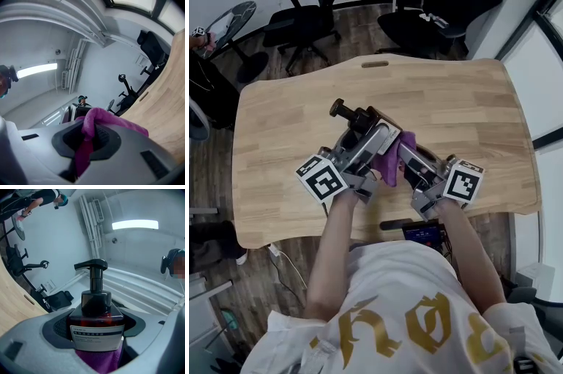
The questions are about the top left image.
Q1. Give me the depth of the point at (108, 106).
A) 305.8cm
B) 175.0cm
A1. B

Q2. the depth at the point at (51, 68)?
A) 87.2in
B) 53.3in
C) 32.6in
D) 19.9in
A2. B

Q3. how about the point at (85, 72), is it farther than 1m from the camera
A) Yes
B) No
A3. A

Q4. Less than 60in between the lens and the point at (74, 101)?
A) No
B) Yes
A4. A

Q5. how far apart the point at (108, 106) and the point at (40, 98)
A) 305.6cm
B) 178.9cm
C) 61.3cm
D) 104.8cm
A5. A

